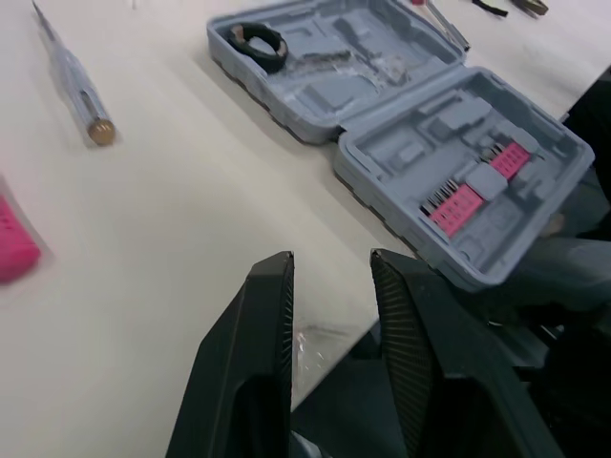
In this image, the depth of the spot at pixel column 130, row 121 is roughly 21.5 cm.
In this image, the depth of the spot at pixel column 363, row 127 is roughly 23.6 cm.
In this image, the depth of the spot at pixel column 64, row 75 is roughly 21.4 cm.
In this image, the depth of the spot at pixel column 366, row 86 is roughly 28.0 cm.
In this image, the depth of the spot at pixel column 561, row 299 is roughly 36.9 cm.
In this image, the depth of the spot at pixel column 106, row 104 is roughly 21.8 cm.
